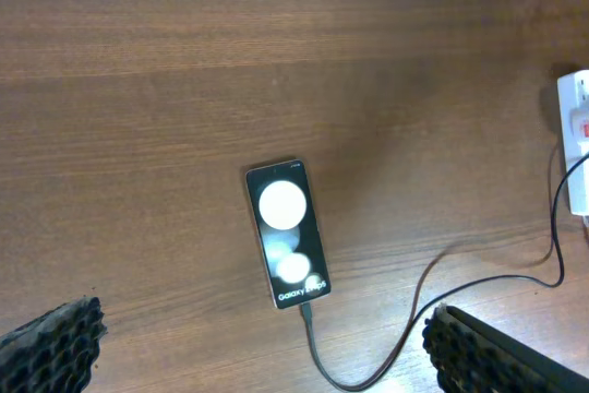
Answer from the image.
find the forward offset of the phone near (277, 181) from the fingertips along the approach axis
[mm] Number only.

304

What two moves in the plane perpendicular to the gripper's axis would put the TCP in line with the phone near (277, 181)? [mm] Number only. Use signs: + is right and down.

[6, 91]

